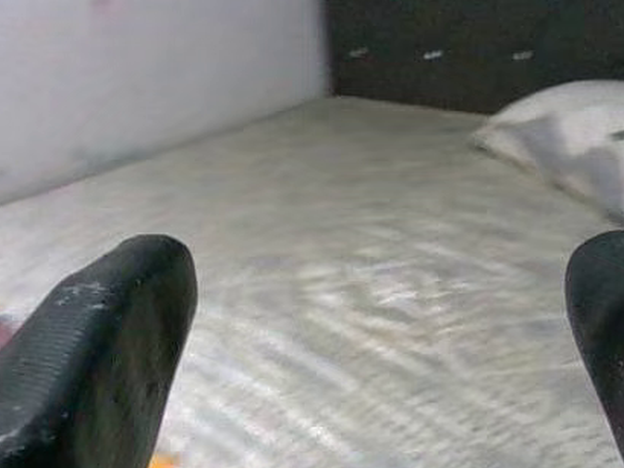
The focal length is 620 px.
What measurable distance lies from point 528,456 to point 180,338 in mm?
567

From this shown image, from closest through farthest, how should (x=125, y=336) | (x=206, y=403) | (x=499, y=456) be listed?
(x=125, y=336) < (x=499, y=456) < (x=206, y=403)

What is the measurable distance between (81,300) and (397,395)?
0.639 m

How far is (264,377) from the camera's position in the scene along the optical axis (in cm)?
73.6

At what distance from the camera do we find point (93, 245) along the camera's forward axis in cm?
112.7

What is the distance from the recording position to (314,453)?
0.619 metres

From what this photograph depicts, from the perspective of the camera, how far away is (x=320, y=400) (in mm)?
689

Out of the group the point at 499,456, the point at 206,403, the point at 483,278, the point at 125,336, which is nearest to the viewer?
the point at 125,336

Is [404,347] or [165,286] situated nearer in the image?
[165,286]

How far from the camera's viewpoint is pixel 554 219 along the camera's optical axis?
40.91 inches

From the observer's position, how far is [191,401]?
70.9 cm

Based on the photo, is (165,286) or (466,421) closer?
(165,286)

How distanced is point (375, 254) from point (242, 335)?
271 mm

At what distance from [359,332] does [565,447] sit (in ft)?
0.948

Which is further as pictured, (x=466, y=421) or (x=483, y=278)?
(x=483, y=278)

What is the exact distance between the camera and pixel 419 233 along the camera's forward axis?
104.2cm

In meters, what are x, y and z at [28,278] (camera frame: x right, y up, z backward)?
(-0.455, -0.072, -1.028)

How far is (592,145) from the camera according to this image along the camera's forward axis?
1046 millimetres

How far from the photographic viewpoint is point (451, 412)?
2.127 feet

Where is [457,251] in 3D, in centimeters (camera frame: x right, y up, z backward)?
(22.7, -2.8, -97.0)

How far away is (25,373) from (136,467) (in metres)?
0.025

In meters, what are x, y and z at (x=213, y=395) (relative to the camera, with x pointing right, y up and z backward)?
(-0.111, -0.183, -0.714)

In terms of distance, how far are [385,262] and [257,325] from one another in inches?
9.35
